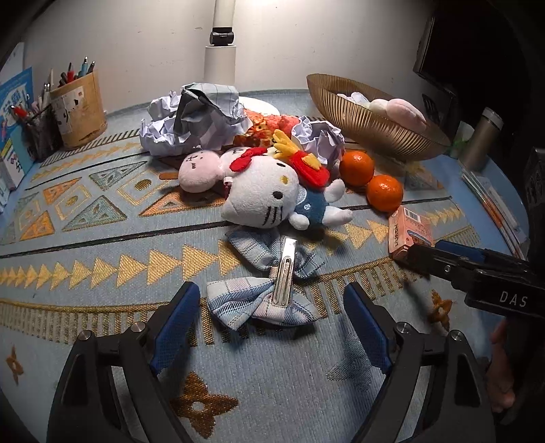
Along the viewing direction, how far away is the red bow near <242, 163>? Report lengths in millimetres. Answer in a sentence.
In camera coordinates, the red bow near <242, 163> has a depth of 137 millimetres.
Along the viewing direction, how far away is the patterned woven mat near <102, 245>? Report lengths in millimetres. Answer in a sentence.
In camera coordinates, the patterned woven mat near <102, 245> has a depth of 133 millimetres.
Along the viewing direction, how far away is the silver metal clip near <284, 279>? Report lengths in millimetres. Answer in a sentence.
In camera coordinates, the silver metal clip near <284, 279> has a depth of 121 millimetres.
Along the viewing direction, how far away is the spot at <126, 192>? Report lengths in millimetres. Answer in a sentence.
In camera coordinates, the spot at <126, 192> has a depth of 172 millimetres.
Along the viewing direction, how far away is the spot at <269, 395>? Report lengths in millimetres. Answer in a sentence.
In camera coordinates, the spot at <269, 395> has a depth of 91 millimetres.
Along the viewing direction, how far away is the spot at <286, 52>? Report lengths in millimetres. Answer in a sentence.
In camera coordinates, the spot at <286, 52> has a depth of 286 millimetres.
